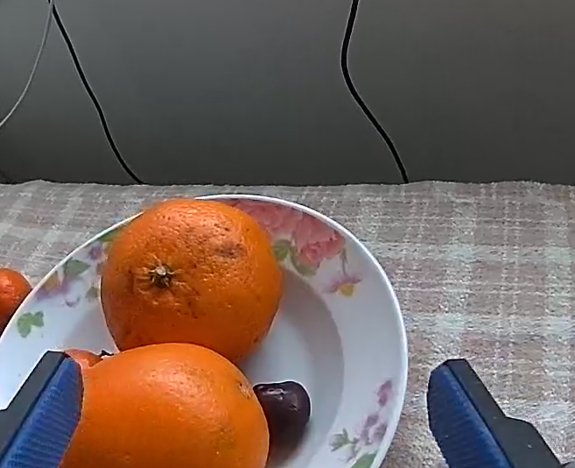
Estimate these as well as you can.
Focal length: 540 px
1. Camera distance of the dark plum seen at [283, 411] (mm)? Return JSON.
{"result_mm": 187}
2. Camera distance of the spot at [309, 438] (mm)? Return JSON.
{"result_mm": 183}
3. Camera distance of the spot at [157, 314] (mm)? Return JSON.
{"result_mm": 186}
4. Camera distance of the spot at [418, 143] (mm)? Return JSON.
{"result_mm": 405}
5. Camera distance of the spot at [441, 11] (mm)? Return JSON.
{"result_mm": 326}
